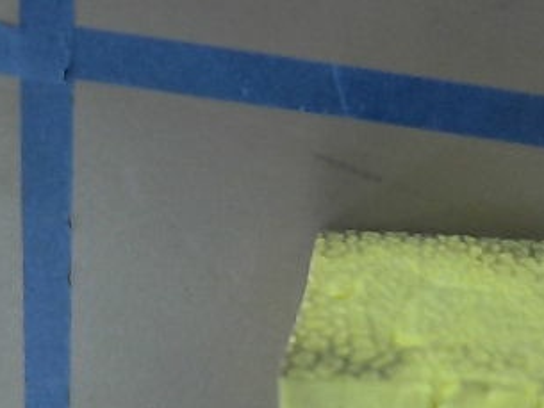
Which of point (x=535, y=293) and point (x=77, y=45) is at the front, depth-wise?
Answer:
Comparing how far point (x=535, y=293) and point (x=77, y=45) are from the camera, the nearer is point (x=535, y=293).
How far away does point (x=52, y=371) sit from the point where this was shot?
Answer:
Point (x=52, y=371) sits 0.189 m from the camera.
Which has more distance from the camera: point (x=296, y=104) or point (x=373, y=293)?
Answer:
Between point (x=373, y=293) and point (x=296, y=104), the one lying at greater depth is point (x=296, y=104).
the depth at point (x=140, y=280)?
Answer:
Point (x=140, y=280) lies at roughly 0.179 m from the camera.
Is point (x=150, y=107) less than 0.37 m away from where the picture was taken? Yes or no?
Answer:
Yes
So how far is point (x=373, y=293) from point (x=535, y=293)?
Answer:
The segment joining point (x=373, y=293) and point (x=535, y=293) has a length of 0.029 m.
